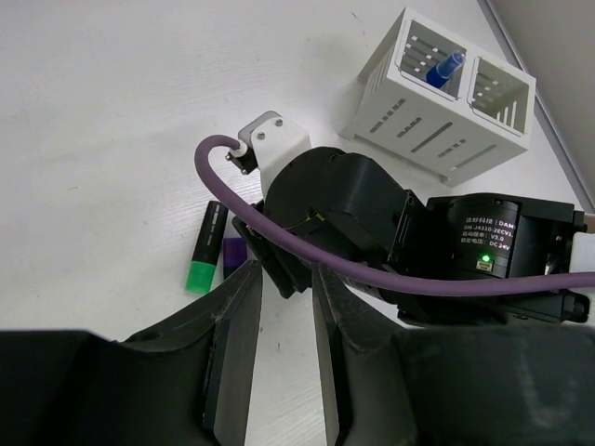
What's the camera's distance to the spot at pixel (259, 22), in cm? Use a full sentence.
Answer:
The distance from the camera to the spot at pixel (259, 22) is 49.7 centimeters.
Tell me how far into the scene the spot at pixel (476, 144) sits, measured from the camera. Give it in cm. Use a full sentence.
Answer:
From the viewpoint of this photo, the spot at pixel (476, 144) is 42.5 centimeters away.
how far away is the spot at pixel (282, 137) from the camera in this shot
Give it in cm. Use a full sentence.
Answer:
The spot at pixel (282, 137) sits 27.4 centimeters from the camera.
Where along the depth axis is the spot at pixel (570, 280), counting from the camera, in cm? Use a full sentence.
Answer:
In camera coordinates, the spot at pixel (570, 280) has a depth of 16.8 centimeters.
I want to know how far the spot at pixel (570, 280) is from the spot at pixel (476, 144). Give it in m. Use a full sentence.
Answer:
The 3D distance between the spot at pixel (570, 280) and the spot at pixel (476, 144) comes to 0.296 meters.
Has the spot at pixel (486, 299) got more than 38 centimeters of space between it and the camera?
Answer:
No.
